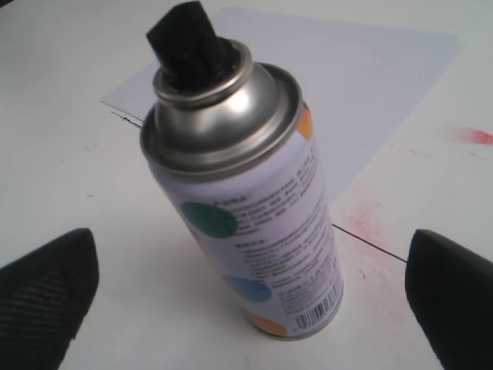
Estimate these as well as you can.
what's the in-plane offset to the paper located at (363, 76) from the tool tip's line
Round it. The offset is 11 cm right and 3 cm up.
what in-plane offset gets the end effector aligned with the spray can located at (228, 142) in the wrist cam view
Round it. Needs 1 cm left and 4 cm up to point at the spray can located at (228, 142).
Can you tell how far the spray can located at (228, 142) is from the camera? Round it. Approximately 11 cm.
